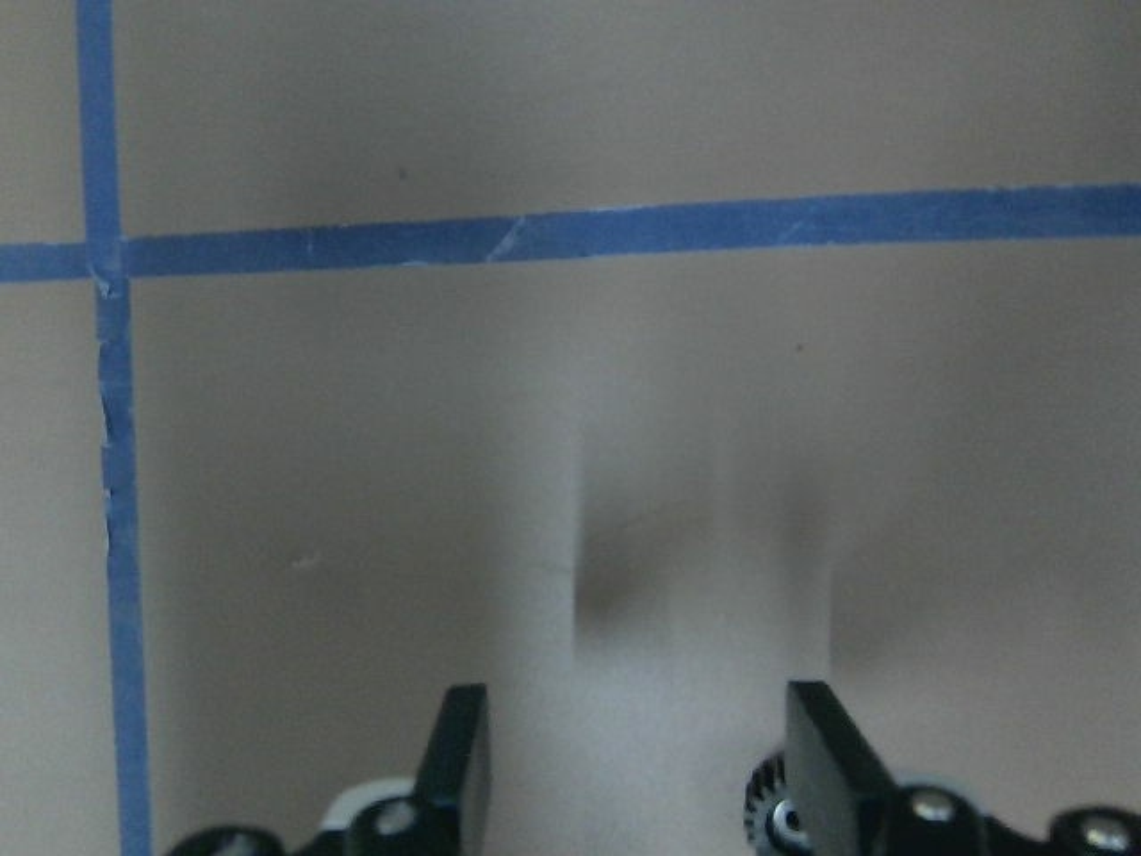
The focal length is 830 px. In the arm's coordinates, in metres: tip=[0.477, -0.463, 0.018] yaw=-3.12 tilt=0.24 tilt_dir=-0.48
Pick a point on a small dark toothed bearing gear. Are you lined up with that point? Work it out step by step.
Small dark toothed bearing gear: pixel (774, 830)
Going straight down, the gripper lands at: (651, 687)
Gap right in the image: about 0.026 m
Gap up in the image: about -0.028 m
Image right, in the arm's axes = (cos(yaw), sin(yaw)) = (cos(-3.12), sin(-3.12)) = (-1.000, -0.022)
Image up, in the arm's axes = (-sin(yaw), cos(yaw)) = (0.022, -1.000)
Move = gap right * image right + gap up * image up = 0.026 * (-1.000, -0.022) + (-0.028) * (0.022, -1.000) = (-0.027, 0.027) m
Goal = tip + move = (0.477, -0.463) + (-0.027, 0.027) = (0.450, -0.436) m
Length of the move = sqrt((-0.027)^2 + 0.027^2) = 0.038 m
Lined up (within 0.02 m)? 0.038 >= 0.02, so no
